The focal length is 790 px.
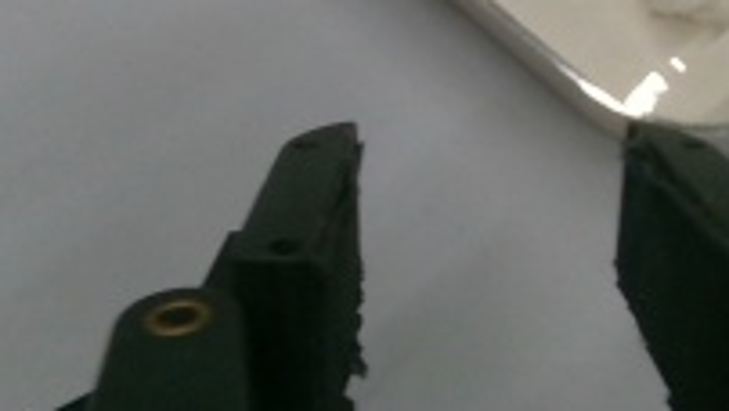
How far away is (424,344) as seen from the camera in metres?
0.144

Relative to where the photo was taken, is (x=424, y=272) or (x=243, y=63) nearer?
(x=424, y=272)

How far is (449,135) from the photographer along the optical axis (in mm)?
164

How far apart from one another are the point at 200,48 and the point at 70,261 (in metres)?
0.054

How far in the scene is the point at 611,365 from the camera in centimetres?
14.2

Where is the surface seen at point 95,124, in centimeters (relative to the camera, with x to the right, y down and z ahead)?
(-5.6, -1.7, 16.6)

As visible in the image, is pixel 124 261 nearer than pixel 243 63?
Yes

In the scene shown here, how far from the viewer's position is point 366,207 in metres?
0.155

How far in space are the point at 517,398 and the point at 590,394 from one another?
0.51 inches

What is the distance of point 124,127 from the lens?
0.165 m

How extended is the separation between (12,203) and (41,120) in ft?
0.063

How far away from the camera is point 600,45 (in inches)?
6.77

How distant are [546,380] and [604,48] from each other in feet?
0.249

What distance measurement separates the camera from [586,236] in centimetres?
15.3

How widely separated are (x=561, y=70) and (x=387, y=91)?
3.8 cm

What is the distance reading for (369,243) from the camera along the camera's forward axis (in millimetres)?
153

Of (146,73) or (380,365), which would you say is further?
(146,73)

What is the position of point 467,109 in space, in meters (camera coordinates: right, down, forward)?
(0.022, -0.021, 0.166)

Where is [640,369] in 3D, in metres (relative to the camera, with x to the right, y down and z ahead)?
(0.050, 0.030, 0.141)

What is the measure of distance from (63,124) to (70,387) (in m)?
0.055

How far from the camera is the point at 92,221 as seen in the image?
156 mm
